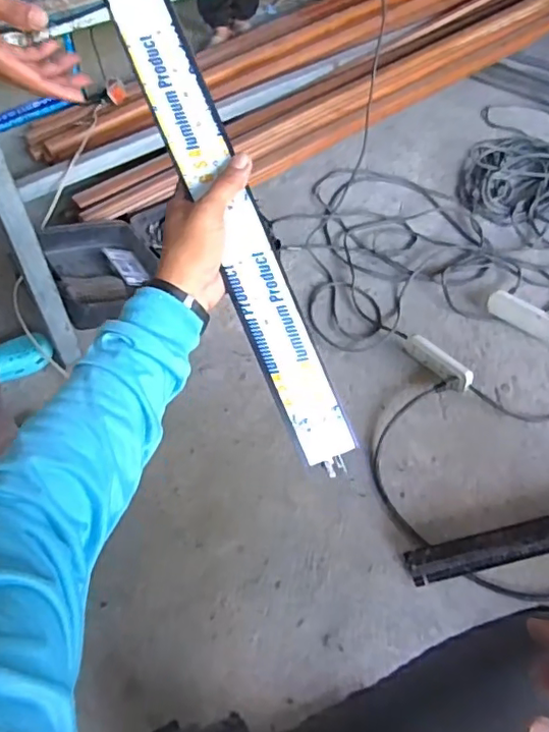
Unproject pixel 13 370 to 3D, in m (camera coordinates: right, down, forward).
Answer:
(-0.588, 0.008, 1.289)

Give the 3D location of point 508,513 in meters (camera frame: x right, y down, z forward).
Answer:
(0.397, 0.248, 1.064)

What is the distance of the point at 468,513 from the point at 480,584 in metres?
0.13

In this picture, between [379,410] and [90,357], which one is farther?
[379,410]

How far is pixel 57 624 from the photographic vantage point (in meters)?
0.32

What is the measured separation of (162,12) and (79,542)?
1.465 ft

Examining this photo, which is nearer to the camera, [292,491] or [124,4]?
[124,4]

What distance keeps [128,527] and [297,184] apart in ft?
3.73

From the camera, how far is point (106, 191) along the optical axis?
5.363 ft

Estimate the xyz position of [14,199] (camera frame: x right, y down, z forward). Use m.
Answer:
(-0.480, -0.309, 1.032)

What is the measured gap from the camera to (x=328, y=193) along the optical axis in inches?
67.82

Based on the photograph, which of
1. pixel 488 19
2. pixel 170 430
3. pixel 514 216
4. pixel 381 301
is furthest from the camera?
pixel 488 19

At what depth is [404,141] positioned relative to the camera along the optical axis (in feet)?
6.33

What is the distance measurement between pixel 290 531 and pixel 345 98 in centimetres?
151.1

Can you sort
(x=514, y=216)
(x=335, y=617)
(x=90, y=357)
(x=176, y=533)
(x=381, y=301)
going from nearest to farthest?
(x=90, y=357) < (x=335, y=617) < (x=176, y=533) < (x=381, y=301) < (x=514, y=216)

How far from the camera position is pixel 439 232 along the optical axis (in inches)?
63.24

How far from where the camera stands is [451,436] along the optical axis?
117.7 centimetres

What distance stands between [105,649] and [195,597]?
0.509ft

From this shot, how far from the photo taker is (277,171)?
184.7 cm

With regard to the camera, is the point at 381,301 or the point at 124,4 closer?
the point at 124,4

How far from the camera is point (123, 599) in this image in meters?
0.99

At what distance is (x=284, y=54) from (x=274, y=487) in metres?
1.89

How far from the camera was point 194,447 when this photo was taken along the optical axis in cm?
118.9
